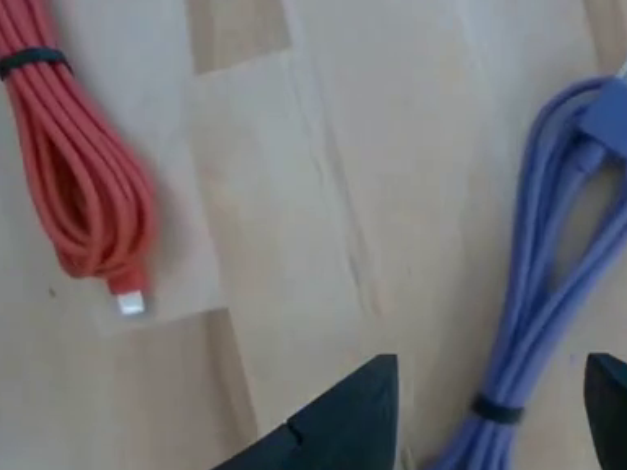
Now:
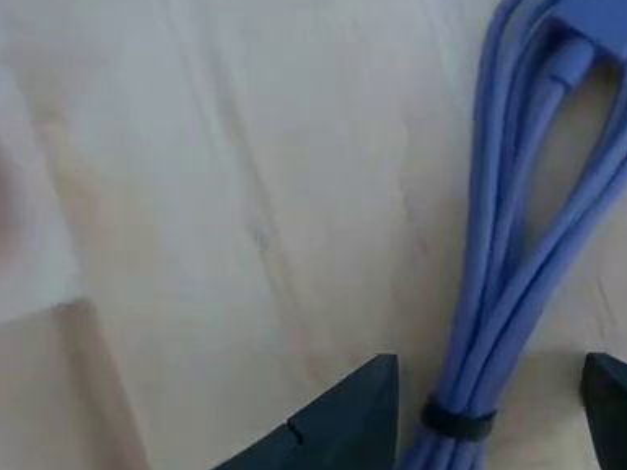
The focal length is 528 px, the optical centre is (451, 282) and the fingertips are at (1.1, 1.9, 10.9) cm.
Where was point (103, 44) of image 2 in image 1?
[252, 125]
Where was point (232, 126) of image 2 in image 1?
[340, 183]
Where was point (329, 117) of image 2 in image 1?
[412, 178]
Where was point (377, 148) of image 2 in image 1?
[444, 201]
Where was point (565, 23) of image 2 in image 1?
[583, 131]
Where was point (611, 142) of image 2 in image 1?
[616, 212]
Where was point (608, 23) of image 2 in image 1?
[614, 131]
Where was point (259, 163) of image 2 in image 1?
[358, 210]
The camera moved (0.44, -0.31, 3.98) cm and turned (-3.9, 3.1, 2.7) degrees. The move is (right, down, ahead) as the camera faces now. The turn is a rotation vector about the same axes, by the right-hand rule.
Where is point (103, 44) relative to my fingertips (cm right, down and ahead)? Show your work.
Match in image 1: (252, 125)
Lens distortion: small
Corrected for the turn = (252, 125) rotated by (3.9, -3.1, -2.7) degrees = (205, 92)
Parallax in x = 205 - 103 = 102 px
Pixels from centre = 205 - 451 = -246 px
Depth = (focal length · move right - pixels from centre · move ahead) / parallax = (528 · 0.44 - (-246) · 3.98) / 102 = (232.32 - (-979.08)) / 102 = 1211.4 / 102 = 11.9 cm
Right of the camera ≈ -8.0 cm
Down from the camera ≈ -5.5 cm
From the fingertips = (right, down, depth) - fingertips = (-8.0, -5.5, 11.9) - (1.1, 1.9, 10.9) = (-9.1, -7.4, 1.0) cm
Between the fingers? no
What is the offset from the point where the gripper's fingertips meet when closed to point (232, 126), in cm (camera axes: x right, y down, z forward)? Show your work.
Match in image 1: (340, 183)
Lens distortion: small
Corrected for the turn = (340, 183) rotated by (3.9, -3.1, -2.7) degrees = (302, 150)
Parallax in x = 302 - 232 = 70 px
Pixels from centre = 302 - 451 = -149 px
Depth = (focal length · move right - pixels from centre · move ahead) / parallax = (528 · 0.44 - (-149) · 3.98) / 70 = (232.32 - (-593.02)) / 70 = 825.34 / 70 = 11.8 cm
Right of the camera = (x - centre x) · depth / focal length = (232 - 451) · 11.8 / 528 = -4.9 cm
Down from the camera = (y - centre y) · depth / focal length = (126 - 282) · 11.8 / 528 = -3.5 cm
From the fingertips = (right, down, depth) - fingertips = (-4.9, -3.5, 11.8) - (1.1, 1.9, 10.9) = (-6.0, -5.4, 0.9) cm
Between the fingers? no
